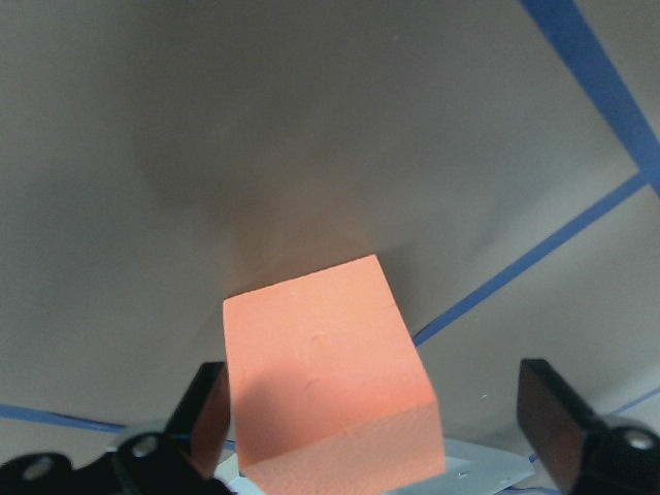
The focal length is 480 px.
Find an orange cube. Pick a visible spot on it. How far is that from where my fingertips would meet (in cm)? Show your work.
Where the fingertips would meet: at (373, 362), depth ≈ 15.9 cm
Orange cube: at (335, 402), depth ≈ 14.5 cm
Forward = object depth - fingertip depth = 14.5 - 15.9 = -1.4 cm
Right of the fingertips ≈ -1.2 cm
Down from the fingertips ≈ 0.8 cm
Distance = sqrt(forward^2 + right^2 + down^2) = sqrt((-1.4)^2 + (-1.2)^2 + 0.8^2) = 2.0 cm
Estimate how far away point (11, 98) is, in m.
0.118
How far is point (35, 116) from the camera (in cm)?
12.2
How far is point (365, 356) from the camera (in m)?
0.154
